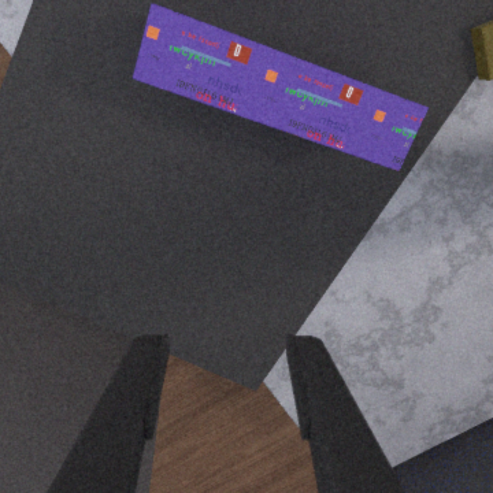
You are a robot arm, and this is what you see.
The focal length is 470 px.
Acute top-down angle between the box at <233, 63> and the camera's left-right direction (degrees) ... 20
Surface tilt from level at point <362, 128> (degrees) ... 0
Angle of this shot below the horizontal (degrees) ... 67
